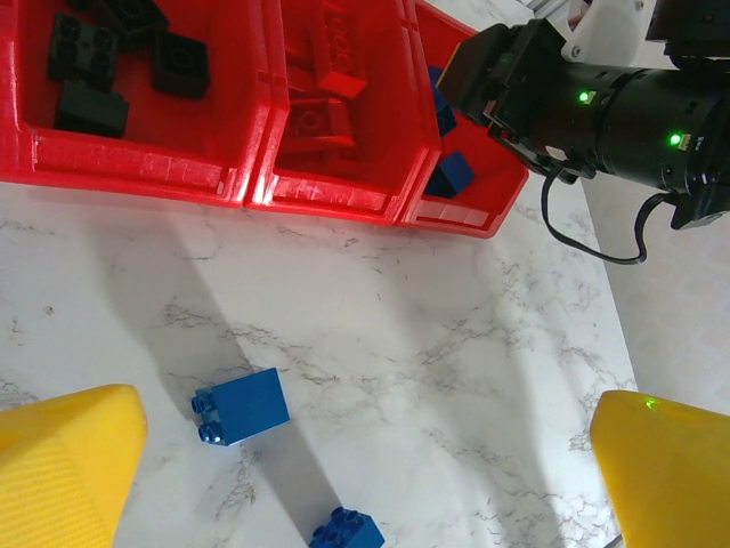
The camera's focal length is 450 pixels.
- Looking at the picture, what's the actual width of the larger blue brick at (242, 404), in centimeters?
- 3.1 centimeters
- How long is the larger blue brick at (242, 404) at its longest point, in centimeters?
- 4.8 centimeters
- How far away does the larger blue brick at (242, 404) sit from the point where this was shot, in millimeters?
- 240 millimeters
